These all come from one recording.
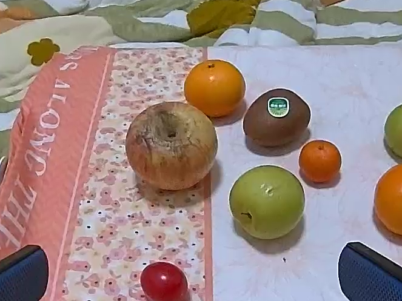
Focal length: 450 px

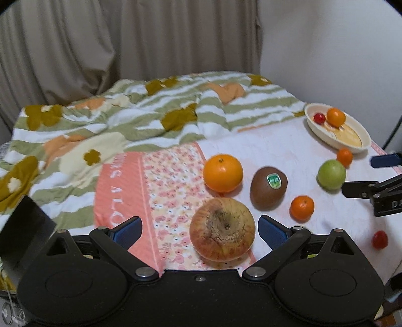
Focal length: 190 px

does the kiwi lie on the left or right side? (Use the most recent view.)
right
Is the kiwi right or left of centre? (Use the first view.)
right
